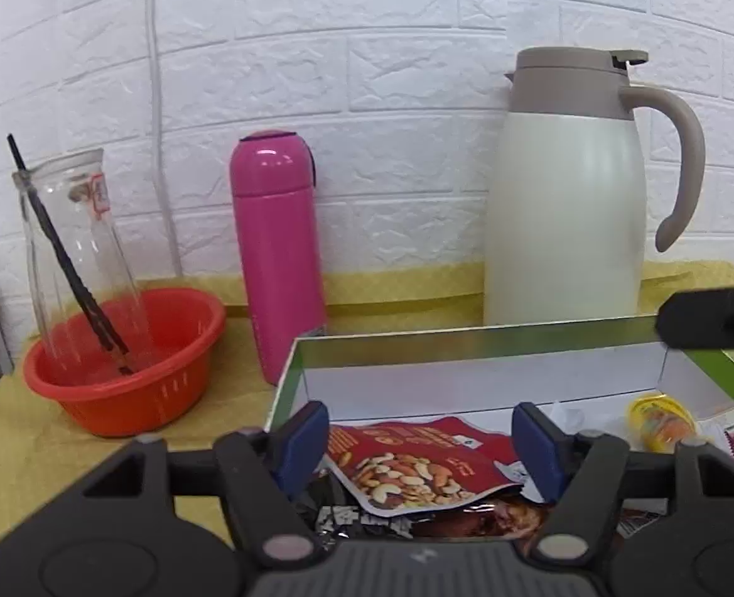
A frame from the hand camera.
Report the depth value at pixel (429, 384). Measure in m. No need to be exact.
about 0.31 m
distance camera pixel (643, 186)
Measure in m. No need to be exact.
about 0.28 m
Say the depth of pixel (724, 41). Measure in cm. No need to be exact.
about 32 cm
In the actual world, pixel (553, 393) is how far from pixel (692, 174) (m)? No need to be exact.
about 0.18 m
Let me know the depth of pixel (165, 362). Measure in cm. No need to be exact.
about 29 cm
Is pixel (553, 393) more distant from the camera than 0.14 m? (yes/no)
yes
